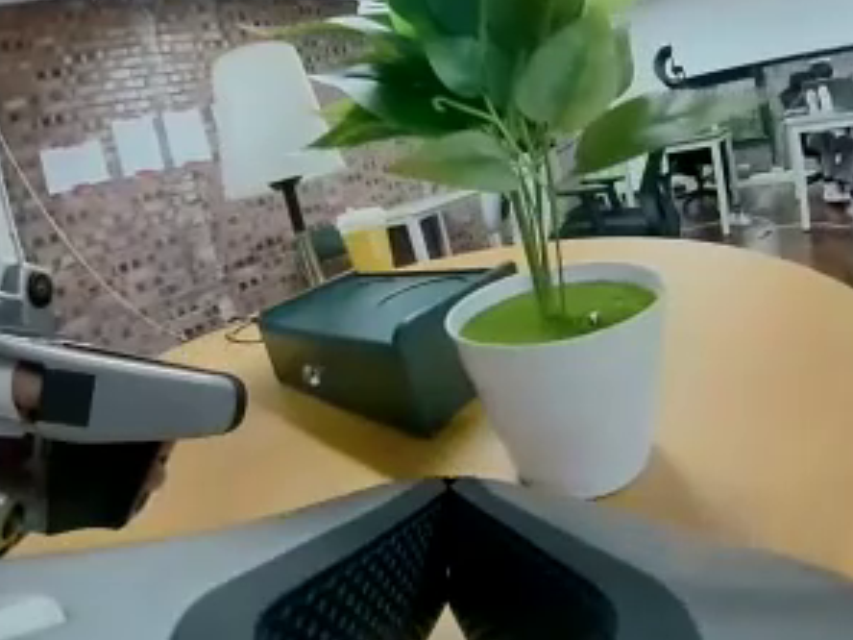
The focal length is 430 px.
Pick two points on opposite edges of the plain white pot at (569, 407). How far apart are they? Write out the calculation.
Actual span ≈ 8.4 cm
Edges: (474, 380), (658, 380)
Span in pixels = 658 - 474 = 184 px
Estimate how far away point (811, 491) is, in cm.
15.1
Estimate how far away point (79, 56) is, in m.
1.630
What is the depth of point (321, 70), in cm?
271.8
